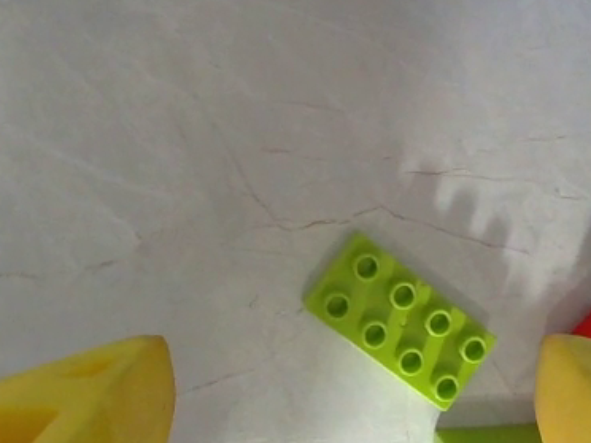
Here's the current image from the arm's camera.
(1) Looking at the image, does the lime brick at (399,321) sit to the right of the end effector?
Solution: Yes
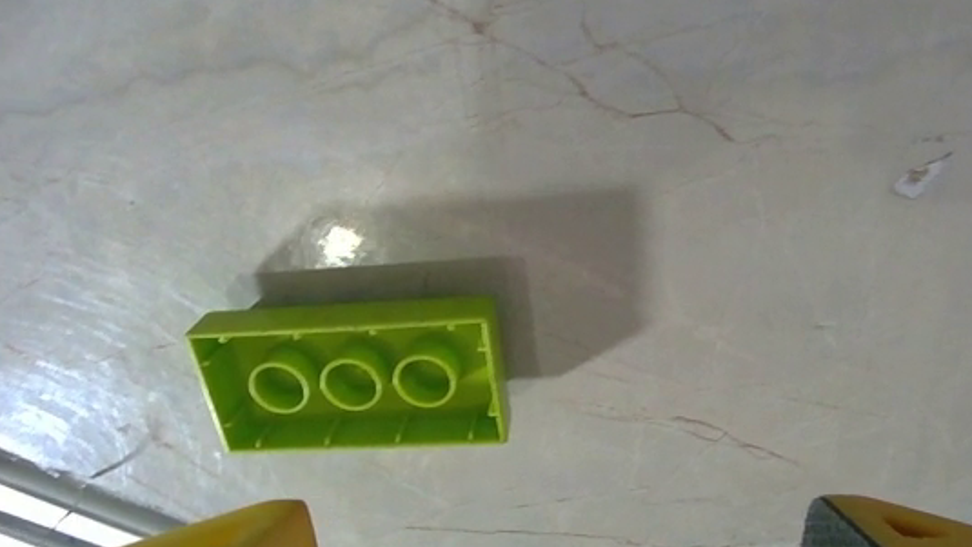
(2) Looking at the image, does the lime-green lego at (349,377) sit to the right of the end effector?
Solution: No
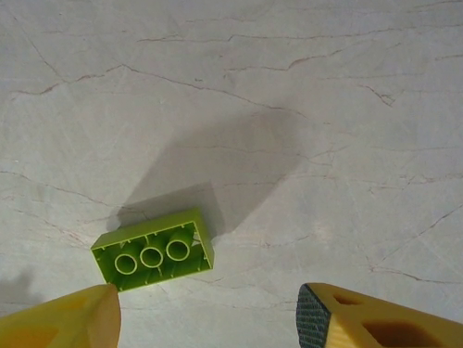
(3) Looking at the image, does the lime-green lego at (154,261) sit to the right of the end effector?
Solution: No
